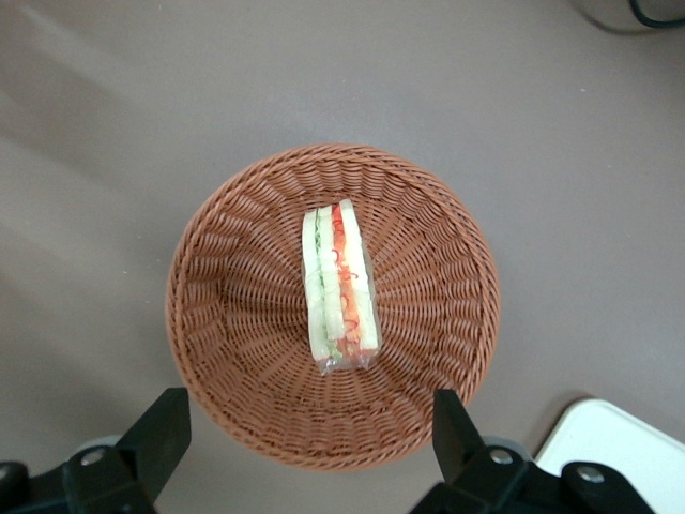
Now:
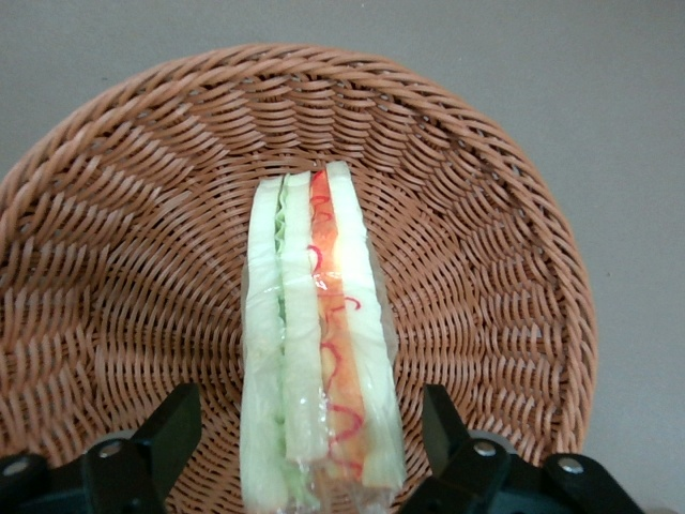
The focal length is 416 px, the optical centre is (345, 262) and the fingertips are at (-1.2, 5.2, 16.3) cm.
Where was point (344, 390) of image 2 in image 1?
[350, 313]
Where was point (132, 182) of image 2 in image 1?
[238, 222]
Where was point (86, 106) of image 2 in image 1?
[218, 190]
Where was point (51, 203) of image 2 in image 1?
[204, 239]
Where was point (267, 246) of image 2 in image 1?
[312, 251]
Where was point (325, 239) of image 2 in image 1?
[340, 245]
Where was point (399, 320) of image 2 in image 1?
[390, 283]
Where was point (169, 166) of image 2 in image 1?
[256, 210]
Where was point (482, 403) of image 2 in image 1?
[446, 328]
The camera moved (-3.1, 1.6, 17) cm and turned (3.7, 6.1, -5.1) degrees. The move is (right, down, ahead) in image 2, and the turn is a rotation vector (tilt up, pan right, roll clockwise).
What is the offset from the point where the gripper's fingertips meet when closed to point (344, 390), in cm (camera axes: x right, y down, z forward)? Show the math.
Same point in image 1: (350, 313)
Lens distortion: small
Without the rotation = (350, 313) rotated by (-3.7, -6.1, 5.1) degrees = (300, 339)
Parallax in y = 339 - 390 = -51 px
Pixels from centre = 339 - 262 = 77 px
Depth = (focal length * move down - pixels from centre * move ahead) / parallax = (416 * 1.6 - 77 * 17) / (-51) = (665.6 - 1309) / (-51) = -643.4 / (-51) = 12.6 cm
Right of the camera = (x - centre x) * depth / focal length = (344 - 345) * 12.6 / 416 = 0.0 cm
Down from the camera = (y - centre y) * depth / focal length = (390 - 262) * 12.6 / 416 = 3.9 cm
From the fingertips = (right, down, depth) - fingertips = (0.0, 3.9, 12.6) - (-1.2, 5.2, 16.3) = (1.2, -1.3, -3.7) cm
Would the fingertips close on that exact spot? no
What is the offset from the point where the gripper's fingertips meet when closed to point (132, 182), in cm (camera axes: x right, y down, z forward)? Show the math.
Same point in image 1: (238, 222)
Lens distortion: small
Without the rotation = (238, 222) rotated by (-3.7, -6.1, 5.1) degrees = (193, 236)
Parallax in x = 193 - 132 = 61 px
Pixels from centre = 193 - 345 = -152 px
Depth = (focal length * move right - pixels from centre * move ahead) / parallax = (416 * (-3.1) - (-152) * 17) / 61 = (-1289.6 - (-2584)) / 61 = 1294.4 / 61 = 21.2 cm
Right of the camera = (x - centre x) * depth / focal length = (132 - 345) * 21.2 / 416 = -10.9 cm
Down from the camera = (y - centre y) * depth / focal length = (182 - 262) * 21.2 / 416 = -4.1 cm
From the fingertips = (right, down, depth) - fingertips = (-10.9, -4.1, 21.2) - (-1.2, 5.2, 16.3) = (-9.7, -9.3, 4.9) cm
Would the fingertips close on that exact spot? no
